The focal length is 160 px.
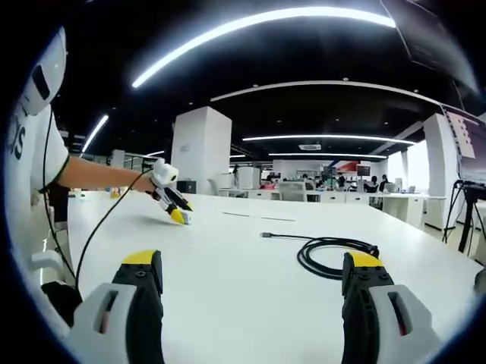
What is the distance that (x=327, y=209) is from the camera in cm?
80.0

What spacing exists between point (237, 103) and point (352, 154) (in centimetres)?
456.0

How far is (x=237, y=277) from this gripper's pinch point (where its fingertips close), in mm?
104

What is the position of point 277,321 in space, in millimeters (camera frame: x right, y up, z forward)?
(24, -130, 109)

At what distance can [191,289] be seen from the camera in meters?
0.153

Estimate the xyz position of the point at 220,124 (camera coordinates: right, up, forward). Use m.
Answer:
(-0.792, 1.504, 3.682)

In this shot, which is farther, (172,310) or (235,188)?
(235,188)

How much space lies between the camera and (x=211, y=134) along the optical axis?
3.431 m

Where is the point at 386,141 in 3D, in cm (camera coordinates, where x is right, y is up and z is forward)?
(480.8, 157.3, 409.6)

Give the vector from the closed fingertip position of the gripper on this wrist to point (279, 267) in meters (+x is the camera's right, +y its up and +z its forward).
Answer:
(0.032, -0.074, 0.096)

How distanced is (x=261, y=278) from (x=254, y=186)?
8.782 ft

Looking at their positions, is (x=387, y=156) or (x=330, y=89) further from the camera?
(x=387, y=156)

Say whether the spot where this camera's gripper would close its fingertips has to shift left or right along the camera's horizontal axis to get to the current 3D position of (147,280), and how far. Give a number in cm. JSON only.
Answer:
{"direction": "left", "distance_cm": 7.1}

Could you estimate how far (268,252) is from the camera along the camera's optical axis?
0.287 meters

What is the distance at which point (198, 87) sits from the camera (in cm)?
264.0

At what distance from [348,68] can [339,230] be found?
2779 millimetres

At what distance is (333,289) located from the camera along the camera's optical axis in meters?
0.150

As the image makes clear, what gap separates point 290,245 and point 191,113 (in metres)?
3.932

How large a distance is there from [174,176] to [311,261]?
0.437 m

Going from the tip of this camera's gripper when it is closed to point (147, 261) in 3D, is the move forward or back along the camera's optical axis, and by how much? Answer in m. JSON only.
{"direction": "back", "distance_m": 0.045}

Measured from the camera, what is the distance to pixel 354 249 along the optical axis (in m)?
0.261

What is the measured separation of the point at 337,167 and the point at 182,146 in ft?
17.068

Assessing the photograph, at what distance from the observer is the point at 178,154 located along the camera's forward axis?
349.4 centimetres

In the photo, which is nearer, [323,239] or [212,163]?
[323,239]

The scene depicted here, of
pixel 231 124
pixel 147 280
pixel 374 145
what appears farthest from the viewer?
pixel 374 145

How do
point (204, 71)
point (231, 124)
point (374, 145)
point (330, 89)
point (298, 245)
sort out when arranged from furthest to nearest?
point (374, 145), point (231, 124), point (330, 89), point (204, 71), point (298, 245)

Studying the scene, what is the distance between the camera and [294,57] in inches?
71.17
